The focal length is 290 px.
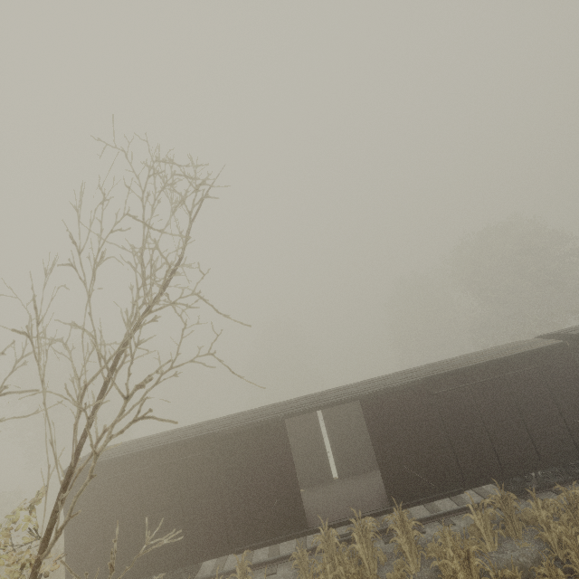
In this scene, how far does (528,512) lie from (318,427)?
7.50m

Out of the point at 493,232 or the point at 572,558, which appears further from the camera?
the point at 493,232

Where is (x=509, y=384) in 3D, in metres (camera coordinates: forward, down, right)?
(10.31, 3.40, 7.85)

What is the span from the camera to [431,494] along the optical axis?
9484mm

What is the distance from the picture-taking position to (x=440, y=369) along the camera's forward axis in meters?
10.9

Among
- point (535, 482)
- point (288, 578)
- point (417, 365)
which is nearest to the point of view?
point (288, 578)

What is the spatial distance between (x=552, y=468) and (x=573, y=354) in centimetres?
443

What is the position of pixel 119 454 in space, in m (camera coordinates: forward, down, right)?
(10.31, 5.88, -6.04)

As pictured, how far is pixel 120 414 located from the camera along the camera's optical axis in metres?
3.64

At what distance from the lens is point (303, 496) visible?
1189cm

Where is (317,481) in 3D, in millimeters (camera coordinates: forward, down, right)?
(12680, 8420, 1209)

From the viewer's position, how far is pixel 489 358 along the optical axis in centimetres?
1073

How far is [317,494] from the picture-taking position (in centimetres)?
1172

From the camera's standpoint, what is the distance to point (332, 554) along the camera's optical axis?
350 inches

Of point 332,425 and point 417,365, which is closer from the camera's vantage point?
point 332,425

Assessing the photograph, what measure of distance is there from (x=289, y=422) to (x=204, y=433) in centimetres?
443

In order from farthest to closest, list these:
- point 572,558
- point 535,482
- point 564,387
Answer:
point 535,482 → point 564,387 → point 572,558

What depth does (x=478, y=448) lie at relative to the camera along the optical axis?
9820mm

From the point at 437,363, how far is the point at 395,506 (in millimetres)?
5347

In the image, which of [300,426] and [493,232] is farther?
[493,232]
